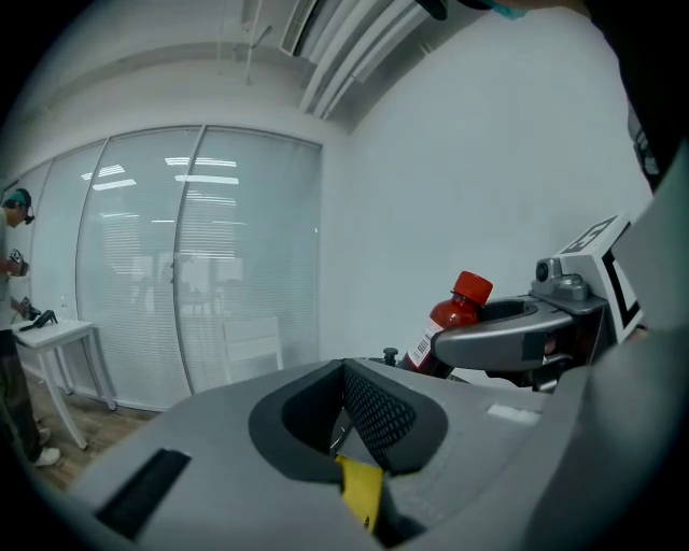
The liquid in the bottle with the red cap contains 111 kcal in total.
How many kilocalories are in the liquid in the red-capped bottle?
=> It contains 111 kcal.
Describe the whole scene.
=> The view is through a fisheye lens over a grey gripper with black pads and something yellow between them, and a second gripper is at the right next to a red-capped bottle. Behind them are a plain white wall and glass panels with blinds and light reflections. At the far left, a person wearing headgear stands by a small white table on a wood-look floor.
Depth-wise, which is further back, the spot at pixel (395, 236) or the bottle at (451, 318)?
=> the spot at pixel (395, 236)
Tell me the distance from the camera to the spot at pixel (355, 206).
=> 1238 mm
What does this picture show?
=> A wide-angle view from a grey gripper shows another gripper by a bottle with a red cap, in a white room where a person stands at the left.
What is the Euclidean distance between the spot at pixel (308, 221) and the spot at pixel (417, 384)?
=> 1342 mm
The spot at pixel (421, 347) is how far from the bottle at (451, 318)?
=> 33 mm
